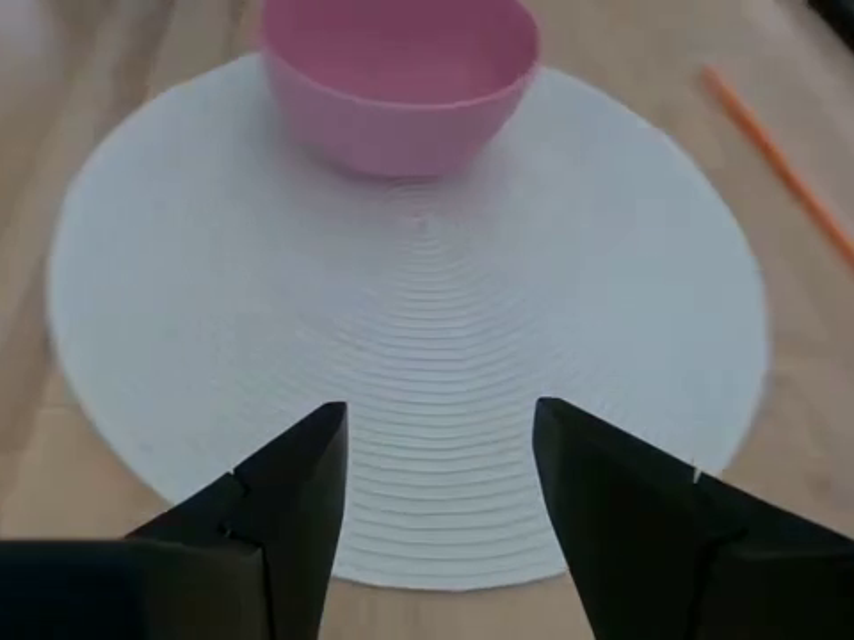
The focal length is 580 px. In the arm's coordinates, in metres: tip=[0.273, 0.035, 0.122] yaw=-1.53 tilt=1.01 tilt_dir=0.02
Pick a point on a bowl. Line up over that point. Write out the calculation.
Bowl: pixel (399, 73)
Going straight down, the gripper lands at: (399, 582)
Error right in the image: about 0.002 m
Error up in the image: about 0.294 m
Image right, in the arm's axes = (cos(yaw), sin(yaw)) = (cos(-1.53), sin(-1.53)) = (0.041, -0.999)
Image up, in the arm's axes = (-sin(yaw), cos(yaw)) = (0.999, 0.041)
Move = error right * image right + error up * image up = 0.002 * (0.041, -0.999) + 0.294 * (0.999, 0.041) = (0.294, 0.010) m
Target = tip + move = (0.273, 0.035) + (0.294, 0.010) = (0.567, 0.045) m
Distance to move = sqrt(0.294^2 + 0.010^2) = 0.294 m
Lined up to begin with (within 0.02 m)? 0.294 >= 0.02, so no
